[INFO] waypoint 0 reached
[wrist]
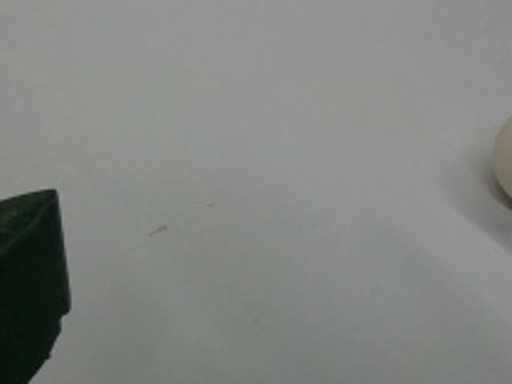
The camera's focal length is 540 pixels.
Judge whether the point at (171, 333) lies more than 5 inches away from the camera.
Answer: yes
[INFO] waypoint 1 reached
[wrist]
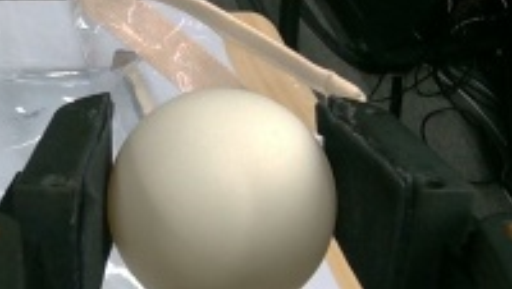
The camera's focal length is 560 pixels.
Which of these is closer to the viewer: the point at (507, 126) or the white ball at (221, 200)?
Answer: the white ball at (221, 200)
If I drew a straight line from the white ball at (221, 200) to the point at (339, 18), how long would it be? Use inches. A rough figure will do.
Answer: about 64 inches
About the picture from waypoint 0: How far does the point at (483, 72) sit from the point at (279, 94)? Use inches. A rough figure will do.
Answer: about 4 inches
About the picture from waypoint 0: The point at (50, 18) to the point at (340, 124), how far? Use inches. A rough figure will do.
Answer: about 5 inches
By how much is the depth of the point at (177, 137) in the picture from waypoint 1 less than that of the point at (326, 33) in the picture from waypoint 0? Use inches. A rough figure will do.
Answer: 6 inches
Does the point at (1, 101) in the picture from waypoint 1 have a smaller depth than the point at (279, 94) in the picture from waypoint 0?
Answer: no
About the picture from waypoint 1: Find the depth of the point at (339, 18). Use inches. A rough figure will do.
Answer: about 65 inches
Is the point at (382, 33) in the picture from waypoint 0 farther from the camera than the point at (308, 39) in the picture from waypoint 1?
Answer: no
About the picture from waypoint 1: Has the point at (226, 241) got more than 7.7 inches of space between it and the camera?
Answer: no
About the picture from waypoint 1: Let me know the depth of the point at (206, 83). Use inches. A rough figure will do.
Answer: about 11 inches
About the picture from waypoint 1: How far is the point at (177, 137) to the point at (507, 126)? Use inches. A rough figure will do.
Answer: about 69 inches
